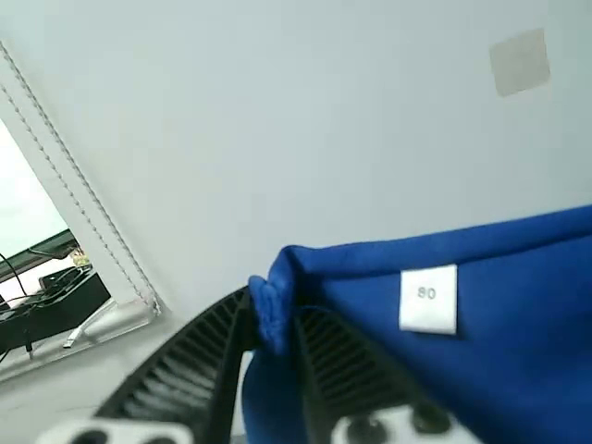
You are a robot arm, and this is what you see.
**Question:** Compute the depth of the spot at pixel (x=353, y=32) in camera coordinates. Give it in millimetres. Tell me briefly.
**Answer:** In this image, the depth of the spot at pixel (x=353, y=32) is roughly 429 mm.

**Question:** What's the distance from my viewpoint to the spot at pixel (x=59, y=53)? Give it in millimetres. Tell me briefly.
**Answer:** The distance from the camera to the spot at pixel (x=59, y=53) is 431 mm.

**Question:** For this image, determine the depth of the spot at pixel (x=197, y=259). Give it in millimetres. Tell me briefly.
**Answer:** The spot at pixel (x=197, y=259) sits 506 mm from the camera.

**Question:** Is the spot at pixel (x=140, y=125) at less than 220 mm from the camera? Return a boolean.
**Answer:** false

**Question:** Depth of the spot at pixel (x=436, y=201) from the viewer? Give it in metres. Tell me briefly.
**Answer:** Looking through the camera, the spot at pixel (x=436, y=201) is about 0.484 m away.

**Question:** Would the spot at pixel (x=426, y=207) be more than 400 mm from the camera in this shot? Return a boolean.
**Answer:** true

